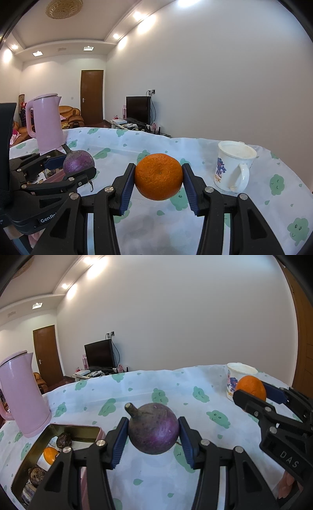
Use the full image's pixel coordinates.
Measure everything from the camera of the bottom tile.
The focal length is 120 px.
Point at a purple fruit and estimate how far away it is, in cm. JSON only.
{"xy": [154, 429], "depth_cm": 9.0}
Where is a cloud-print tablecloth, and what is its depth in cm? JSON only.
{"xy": [149, 381], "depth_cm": 35.7}
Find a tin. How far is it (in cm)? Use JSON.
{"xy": [59, 427], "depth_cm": 18.5}
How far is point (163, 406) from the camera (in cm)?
11.0
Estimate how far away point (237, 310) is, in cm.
74.9
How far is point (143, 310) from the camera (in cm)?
123.6
